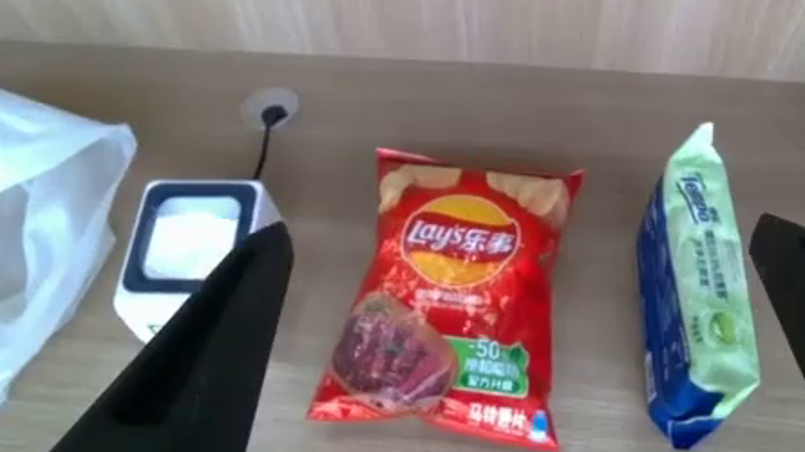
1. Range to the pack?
360 mm from the camera.
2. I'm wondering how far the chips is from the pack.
Straight line: 162 mm.
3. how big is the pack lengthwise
I'd guess 206 mm.
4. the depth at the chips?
It's 402 mm away.
